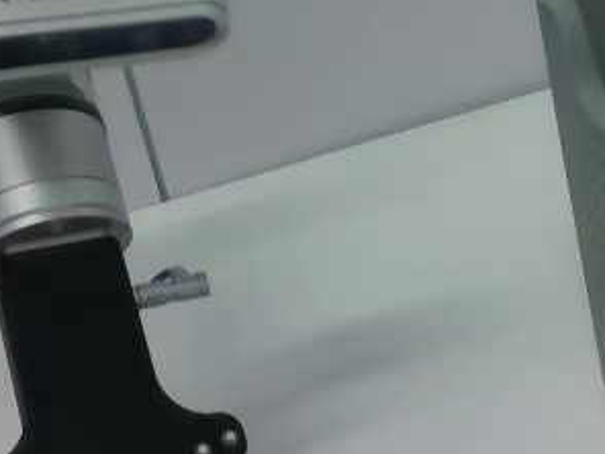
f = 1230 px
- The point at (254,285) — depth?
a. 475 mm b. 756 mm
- b
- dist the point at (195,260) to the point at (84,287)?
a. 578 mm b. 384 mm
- b
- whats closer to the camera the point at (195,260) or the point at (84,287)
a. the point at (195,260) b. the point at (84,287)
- b
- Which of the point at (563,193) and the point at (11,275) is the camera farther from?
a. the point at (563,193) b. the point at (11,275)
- a
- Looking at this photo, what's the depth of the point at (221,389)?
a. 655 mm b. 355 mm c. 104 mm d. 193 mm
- a
